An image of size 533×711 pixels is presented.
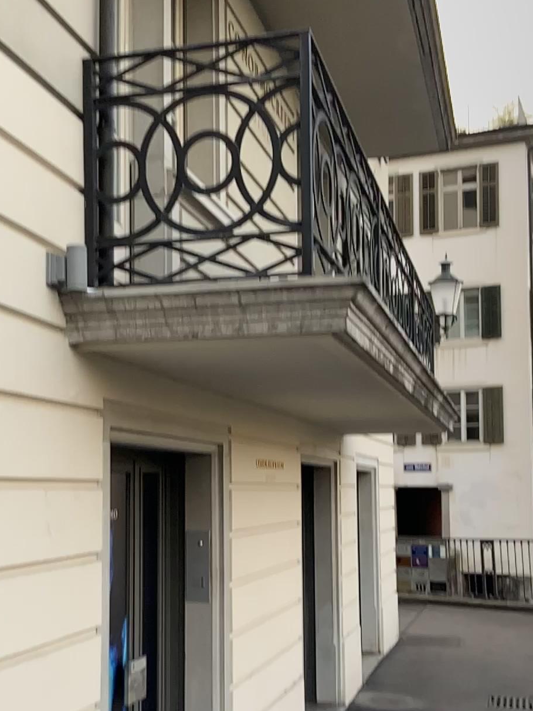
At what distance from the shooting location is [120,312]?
3.22 m

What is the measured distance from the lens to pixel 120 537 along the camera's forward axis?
4.72 m

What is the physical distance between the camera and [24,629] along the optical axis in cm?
293

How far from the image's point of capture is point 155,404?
4225 millimetres

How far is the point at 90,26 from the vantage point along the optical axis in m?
3.63

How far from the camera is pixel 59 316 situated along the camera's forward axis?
3.28 m

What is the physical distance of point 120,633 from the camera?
4636 mm

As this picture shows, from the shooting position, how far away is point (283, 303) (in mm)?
3141

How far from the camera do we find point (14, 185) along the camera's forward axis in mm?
3054

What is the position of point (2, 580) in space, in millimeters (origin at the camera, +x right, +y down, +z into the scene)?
(-812, 690, 2824)
